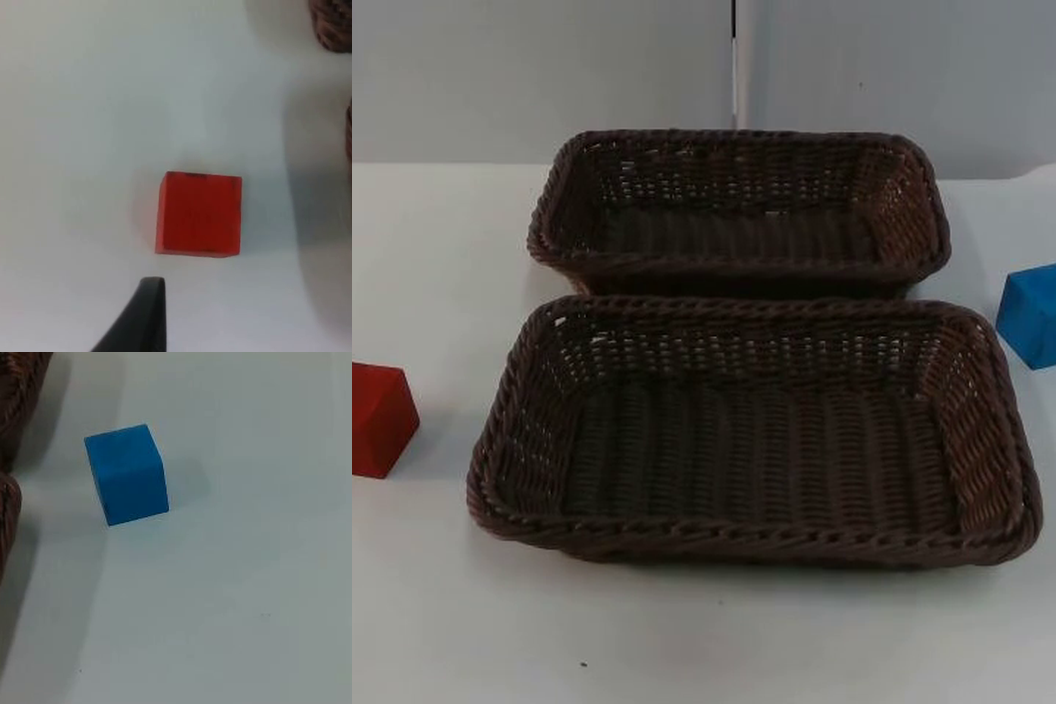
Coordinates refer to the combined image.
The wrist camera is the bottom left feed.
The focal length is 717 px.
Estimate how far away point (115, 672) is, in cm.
46.1
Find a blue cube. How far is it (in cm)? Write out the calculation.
Location: (128, 472)
Opposite edges: (118, 430), (140, 518)
Apparent size = sqrt((140 - 118)^2 + (518 - 430)^2) = 91 px
True size ≈ 6.8 cm
Distance from the camera = focal length * true size / apparent size = 717 * 6.8 / 91 = 53.6 cm
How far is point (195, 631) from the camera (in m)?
0.480
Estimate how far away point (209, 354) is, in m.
0.692
